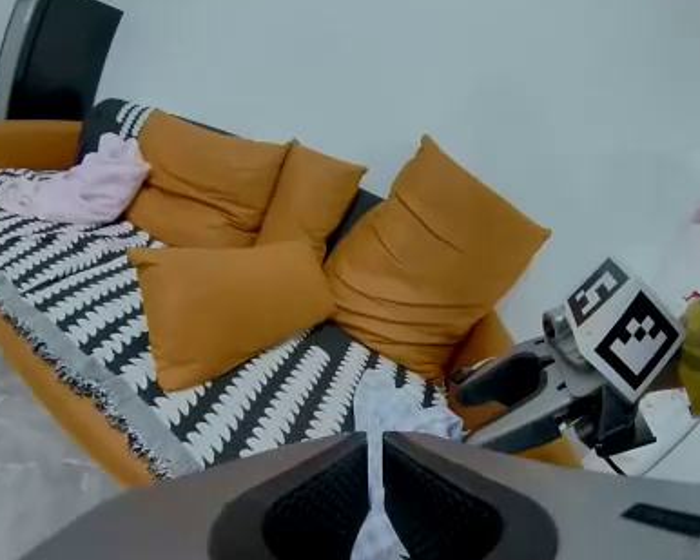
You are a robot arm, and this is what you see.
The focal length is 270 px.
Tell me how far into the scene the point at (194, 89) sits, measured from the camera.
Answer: 77.5 cm
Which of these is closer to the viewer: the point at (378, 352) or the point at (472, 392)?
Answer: the point at (472, 392)
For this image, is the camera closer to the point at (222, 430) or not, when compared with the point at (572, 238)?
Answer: yep
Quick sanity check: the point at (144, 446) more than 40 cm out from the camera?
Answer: nope
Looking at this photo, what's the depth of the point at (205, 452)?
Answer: 27.0 cm
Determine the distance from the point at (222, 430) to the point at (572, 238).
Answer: 91.5 cm
